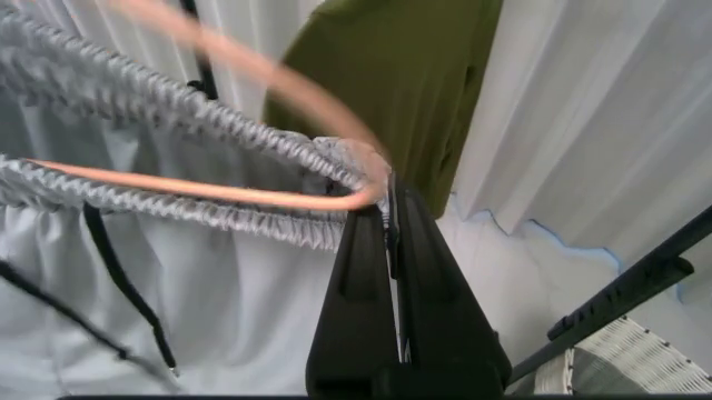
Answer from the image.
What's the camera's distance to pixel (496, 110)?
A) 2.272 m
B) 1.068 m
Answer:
B
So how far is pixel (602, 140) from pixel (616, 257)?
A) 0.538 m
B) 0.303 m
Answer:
A
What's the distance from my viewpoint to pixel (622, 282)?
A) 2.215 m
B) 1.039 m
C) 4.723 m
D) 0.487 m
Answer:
D
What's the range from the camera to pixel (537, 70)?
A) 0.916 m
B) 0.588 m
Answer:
A
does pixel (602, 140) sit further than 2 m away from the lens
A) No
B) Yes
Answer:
A
